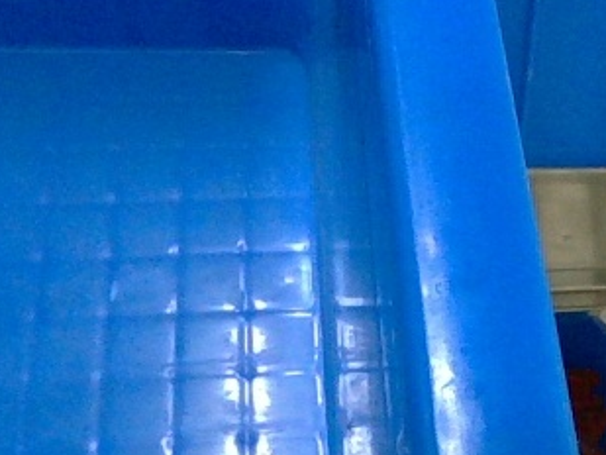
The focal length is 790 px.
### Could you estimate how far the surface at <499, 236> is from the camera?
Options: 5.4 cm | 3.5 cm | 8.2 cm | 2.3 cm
8.2 cm

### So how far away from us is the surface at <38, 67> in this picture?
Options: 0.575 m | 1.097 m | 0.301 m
0.301 m

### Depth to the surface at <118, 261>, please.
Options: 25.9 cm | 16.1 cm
25.9 cm

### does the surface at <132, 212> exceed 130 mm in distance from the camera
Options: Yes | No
Yes

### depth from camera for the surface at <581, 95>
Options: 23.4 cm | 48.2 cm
48.2 cm

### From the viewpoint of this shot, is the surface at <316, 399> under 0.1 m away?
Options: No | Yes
No

